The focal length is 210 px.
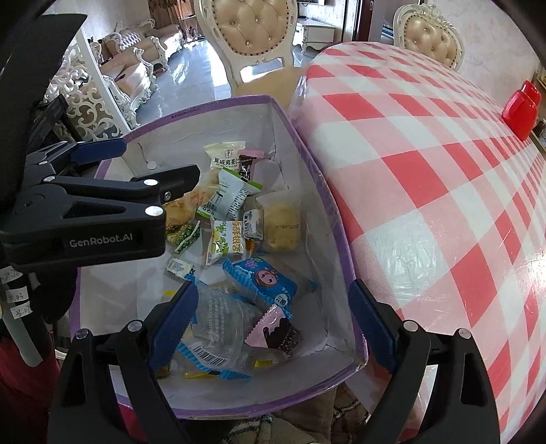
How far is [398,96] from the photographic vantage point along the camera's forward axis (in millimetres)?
229

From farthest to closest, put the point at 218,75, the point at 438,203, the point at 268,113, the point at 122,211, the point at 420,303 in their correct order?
1. the point at 218,75
2. the point at 268,113
3. the point at 438,203
4. the point at 420,303
5. the point at 122,211

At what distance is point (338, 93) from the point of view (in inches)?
8.58

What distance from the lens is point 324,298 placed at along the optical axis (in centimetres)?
20.5

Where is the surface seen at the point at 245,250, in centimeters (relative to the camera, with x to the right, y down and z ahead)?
(-3.3, 2.7, 24.4)

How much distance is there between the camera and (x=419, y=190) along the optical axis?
14.9 centimetres

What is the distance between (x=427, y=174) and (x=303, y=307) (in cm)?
19.6

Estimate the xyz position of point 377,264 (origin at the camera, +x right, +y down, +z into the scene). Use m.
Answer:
(0.068, 0.025, 0.125)

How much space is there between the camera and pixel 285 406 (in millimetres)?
89

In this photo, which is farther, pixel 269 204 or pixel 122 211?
pixel 269 204

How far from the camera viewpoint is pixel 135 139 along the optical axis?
242 mm

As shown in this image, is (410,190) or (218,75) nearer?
(410,190)

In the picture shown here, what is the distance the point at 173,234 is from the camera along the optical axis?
0.842ft

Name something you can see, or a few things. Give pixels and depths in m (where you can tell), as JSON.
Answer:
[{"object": "green-white packet", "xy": [228, 198], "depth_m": 0.251}, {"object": "red-and-white checked cloth", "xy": [444, 171], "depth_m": 0.161}, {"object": "red jar", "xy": [520, 109]}, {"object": "pink wafer packet", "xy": [276, 331], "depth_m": 0.157}, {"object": "purple-rimmed white box", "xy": [338, 218], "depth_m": 0.147}, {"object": "blue packet", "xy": [262, 276], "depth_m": 0.186}]

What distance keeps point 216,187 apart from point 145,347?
0.854 feet

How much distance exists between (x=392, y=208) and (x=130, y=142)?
336 mm

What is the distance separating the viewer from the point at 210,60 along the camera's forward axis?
7.186ft

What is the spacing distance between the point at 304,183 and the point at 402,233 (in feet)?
0.355
